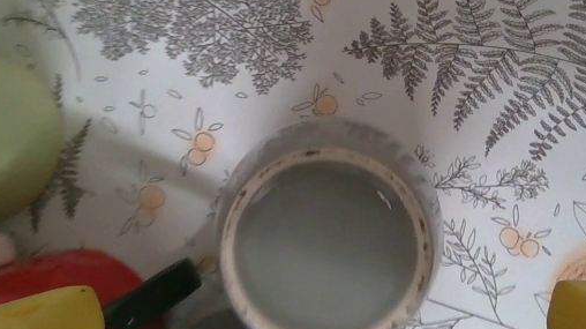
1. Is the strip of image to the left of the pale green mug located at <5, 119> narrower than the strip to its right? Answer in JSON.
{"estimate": "yes"}
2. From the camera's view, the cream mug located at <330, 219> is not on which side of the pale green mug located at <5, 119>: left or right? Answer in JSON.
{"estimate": "left"}
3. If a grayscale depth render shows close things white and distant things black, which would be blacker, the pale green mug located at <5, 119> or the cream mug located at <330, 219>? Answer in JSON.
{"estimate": "the pale green mug"}
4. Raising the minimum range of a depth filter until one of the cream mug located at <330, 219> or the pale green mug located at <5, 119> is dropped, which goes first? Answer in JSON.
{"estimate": "the cream mug"}
